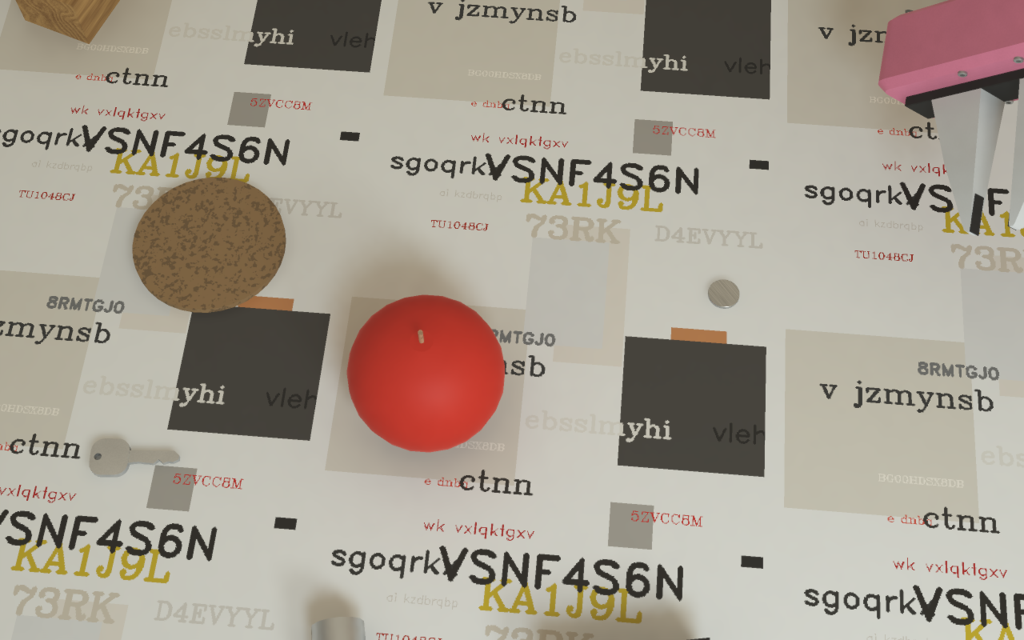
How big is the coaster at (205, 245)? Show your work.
Actual span ≈ 8.7 cm
Endpoints: (135, 266), (282, 224)
Apparent span = sqrt((282 - 135)^2 + (266 - 224)^2) = 153 px
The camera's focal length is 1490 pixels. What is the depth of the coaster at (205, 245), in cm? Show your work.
Depth = focal length * actual span / apparent span = 1490 * 8.7 / 153 = 84.7 cm
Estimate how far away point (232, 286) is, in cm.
85.3
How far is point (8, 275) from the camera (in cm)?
86.2
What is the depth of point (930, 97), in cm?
79.3
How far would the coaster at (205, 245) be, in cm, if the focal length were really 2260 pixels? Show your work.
Depth = focal length * actual span / apparent span = 2260 * 8.7 / 153 = 128.5 cm
